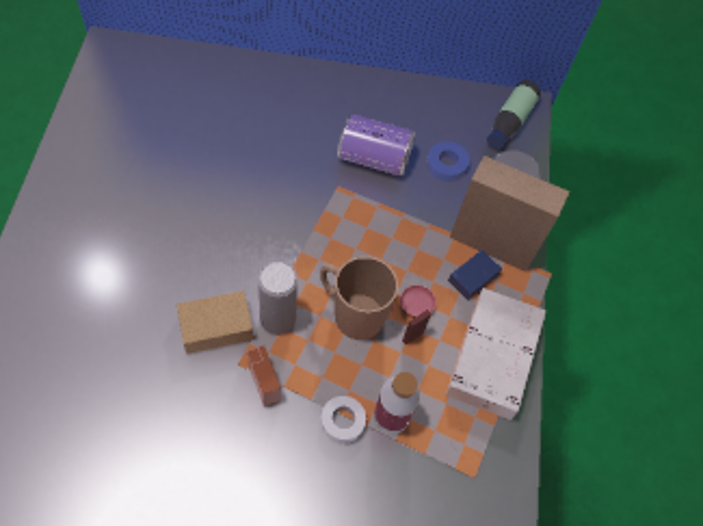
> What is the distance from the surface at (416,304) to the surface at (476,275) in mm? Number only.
99
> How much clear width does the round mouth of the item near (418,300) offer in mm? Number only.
50
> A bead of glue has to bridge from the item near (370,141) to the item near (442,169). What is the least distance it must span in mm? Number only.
29
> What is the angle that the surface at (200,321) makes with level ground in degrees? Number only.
0
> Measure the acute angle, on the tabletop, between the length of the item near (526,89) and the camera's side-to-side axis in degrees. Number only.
59
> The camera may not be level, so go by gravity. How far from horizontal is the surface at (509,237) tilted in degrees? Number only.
90
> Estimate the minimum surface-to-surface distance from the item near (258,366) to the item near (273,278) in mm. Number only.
39
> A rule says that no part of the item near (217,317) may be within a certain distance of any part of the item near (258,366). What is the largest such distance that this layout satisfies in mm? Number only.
33
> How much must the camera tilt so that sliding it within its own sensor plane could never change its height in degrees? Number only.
29
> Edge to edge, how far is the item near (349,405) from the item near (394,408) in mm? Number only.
13
